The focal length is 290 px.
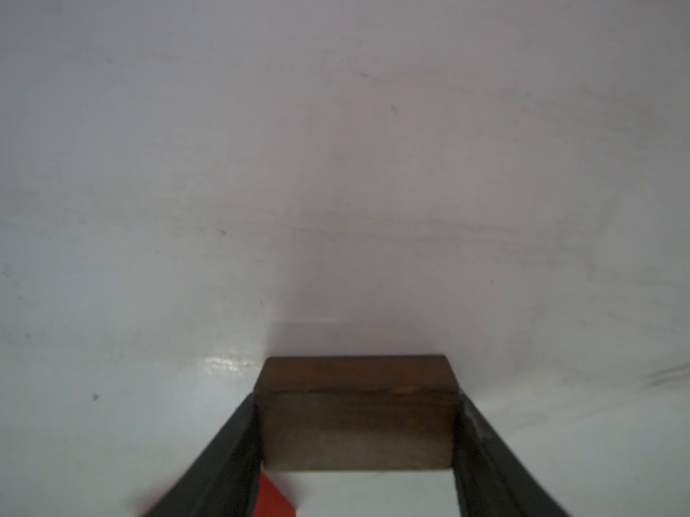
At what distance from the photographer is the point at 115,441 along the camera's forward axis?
0.368 ft

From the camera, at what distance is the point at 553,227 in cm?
8.2

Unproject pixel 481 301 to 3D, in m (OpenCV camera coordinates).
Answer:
(0.043, 0.013, 0.090)

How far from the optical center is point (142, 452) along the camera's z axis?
0.373 feet

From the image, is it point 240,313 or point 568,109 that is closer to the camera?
point 568,109

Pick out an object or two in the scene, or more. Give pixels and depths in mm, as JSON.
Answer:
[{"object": "brown block", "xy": [357, 416], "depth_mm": 87}]

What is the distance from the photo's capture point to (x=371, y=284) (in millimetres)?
90

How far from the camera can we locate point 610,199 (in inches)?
3.10

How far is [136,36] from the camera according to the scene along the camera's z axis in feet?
0.23

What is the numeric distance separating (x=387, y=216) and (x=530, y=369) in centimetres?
7.0

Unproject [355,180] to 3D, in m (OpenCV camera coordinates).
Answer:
(0.003, -0.021, 0.080)

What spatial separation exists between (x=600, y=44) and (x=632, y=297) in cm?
6.9

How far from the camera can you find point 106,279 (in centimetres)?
9.2

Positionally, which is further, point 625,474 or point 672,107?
point 625,474

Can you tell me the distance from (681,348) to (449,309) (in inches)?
3.05

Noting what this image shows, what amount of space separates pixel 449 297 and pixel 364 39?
0.07 meters

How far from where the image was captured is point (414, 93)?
0.07 m
